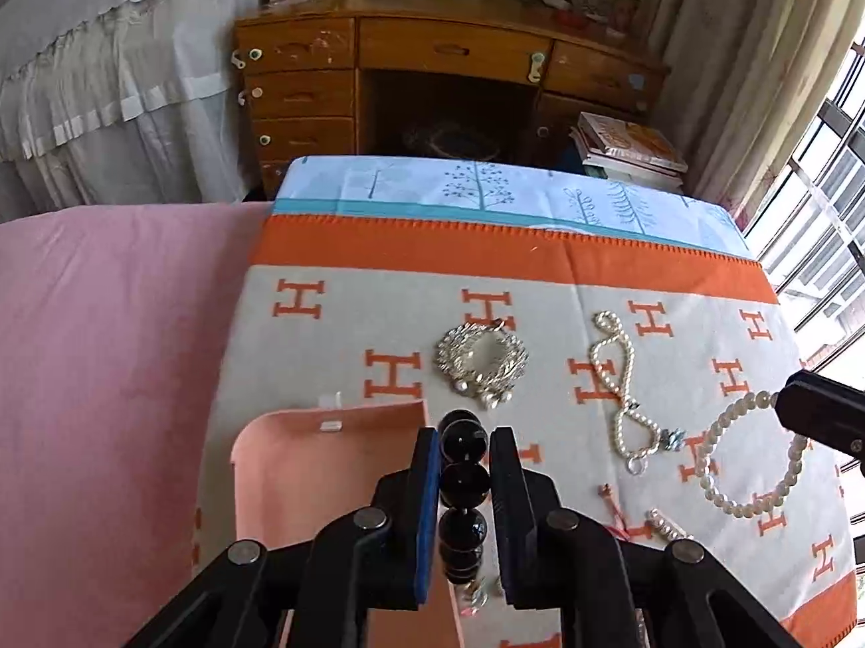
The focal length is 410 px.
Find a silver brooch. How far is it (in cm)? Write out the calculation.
Location: (481, 357)
Opposite edges: (454, 328), (511, 391)
Apparent span = √((511 − 454)² + (391 − 328)²) = 85 px
True span ≈ 7.3 cm
Depth = focal length × true span / apparent span = 410 × 7.3 / 85 = 35.2 cm
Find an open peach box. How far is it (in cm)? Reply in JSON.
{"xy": [327, 480], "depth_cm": 26.9}
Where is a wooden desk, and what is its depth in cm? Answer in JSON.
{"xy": [447, 62], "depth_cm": 87.7}
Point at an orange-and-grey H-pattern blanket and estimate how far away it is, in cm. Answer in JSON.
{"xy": [759, 553], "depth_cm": 26.3}
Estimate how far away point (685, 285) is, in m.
0.426
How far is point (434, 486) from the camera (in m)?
0.097
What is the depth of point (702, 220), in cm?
51.4
